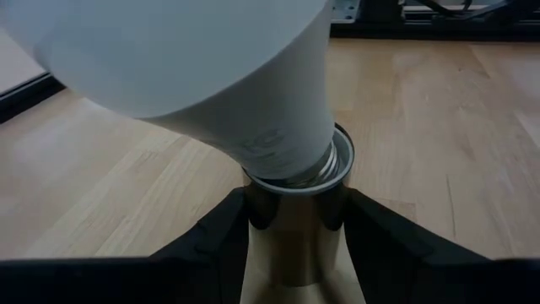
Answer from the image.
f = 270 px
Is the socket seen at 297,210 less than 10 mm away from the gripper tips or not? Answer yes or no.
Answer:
no
